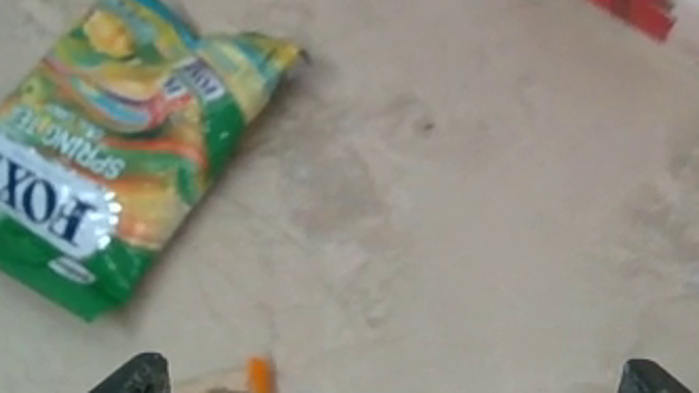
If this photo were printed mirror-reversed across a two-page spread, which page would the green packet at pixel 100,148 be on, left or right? Right
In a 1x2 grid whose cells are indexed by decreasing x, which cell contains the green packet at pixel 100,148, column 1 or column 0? Column 1
